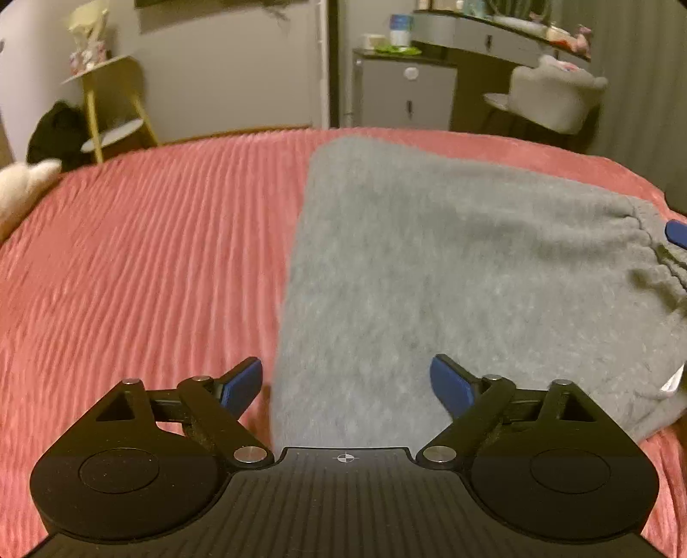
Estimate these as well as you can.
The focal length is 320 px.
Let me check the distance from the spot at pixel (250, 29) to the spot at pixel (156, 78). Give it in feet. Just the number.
2.0
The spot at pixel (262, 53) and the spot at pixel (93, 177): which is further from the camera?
spot at pixel (262, 53)
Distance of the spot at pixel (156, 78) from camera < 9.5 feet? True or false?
True.
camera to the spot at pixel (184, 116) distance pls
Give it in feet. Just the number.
5.1
